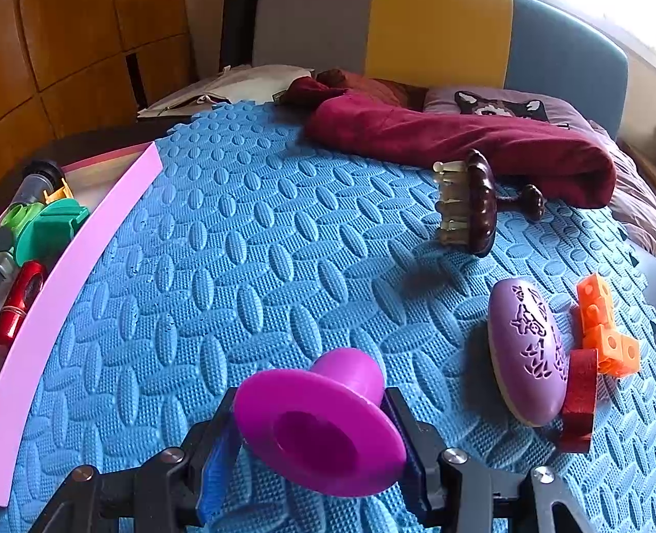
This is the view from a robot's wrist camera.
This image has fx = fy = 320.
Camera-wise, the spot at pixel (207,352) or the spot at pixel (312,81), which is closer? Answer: The spot at pixel (207,352)
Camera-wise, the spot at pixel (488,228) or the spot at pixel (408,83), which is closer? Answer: The spot at pixel (488,228)
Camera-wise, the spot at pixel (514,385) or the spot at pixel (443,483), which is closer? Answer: The spot at pixel (443,483)
